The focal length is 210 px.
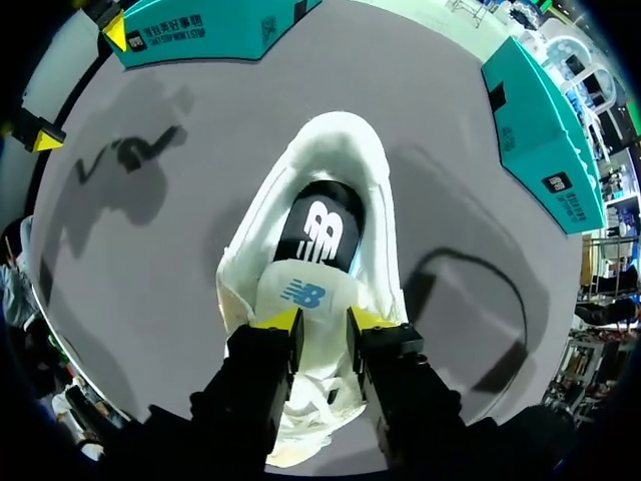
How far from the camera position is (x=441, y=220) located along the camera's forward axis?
0.706ft

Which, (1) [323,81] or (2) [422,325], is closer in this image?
(2) [422,325]

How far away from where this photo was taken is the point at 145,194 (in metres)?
0.184

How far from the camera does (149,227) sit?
18.1cm

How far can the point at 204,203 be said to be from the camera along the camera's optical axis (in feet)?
0.627

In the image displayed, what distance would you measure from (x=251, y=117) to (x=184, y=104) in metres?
0.111

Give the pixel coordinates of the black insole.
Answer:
(321, 229)

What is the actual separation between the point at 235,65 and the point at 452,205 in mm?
345

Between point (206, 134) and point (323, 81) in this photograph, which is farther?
point (323, 81)

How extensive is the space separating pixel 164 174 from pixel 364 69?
0.293 meters

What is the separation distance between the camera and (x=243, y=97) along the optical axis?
0.209 meters

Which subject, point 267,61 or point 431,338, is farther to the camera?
point 267,61

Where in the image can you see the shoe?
(347, 139)

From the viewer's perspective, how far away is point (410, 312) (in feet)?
0.655

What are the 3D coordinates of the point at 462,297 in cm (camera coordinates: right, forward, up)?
(16.8, 20.8, -8.0)

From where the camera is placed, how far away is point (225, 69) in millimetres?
213

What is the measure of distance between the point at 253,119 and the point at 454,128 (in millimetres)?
268

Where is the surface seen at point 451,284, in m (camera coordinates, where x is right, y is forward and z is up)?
(0.148, 0.208, -0.061)

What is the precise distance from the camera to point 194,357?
16.9 centimetres
